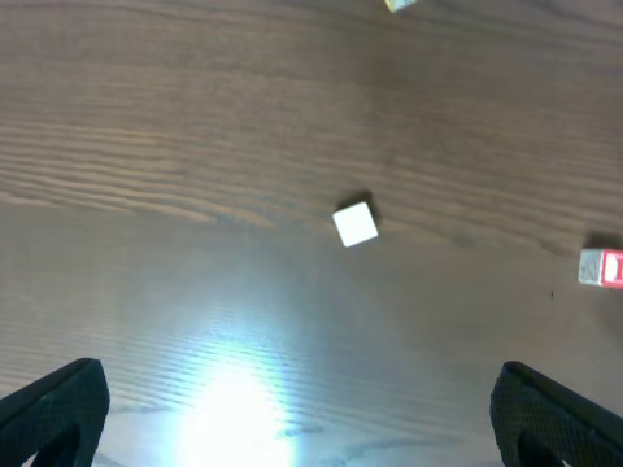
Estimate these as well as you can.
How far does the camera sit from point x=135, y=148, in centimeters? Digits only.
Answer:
39.8
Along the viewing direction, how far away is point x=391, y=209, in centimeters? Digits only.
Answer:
39.4
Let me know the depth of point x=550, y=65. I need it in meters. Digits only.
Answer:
0.396
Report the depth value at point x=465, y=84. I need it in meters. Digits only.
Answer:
0.396
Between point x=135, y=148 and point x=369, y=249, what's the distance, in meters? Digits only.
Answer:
0.242
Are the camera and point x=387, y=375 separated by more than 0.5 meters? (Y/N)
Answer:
N
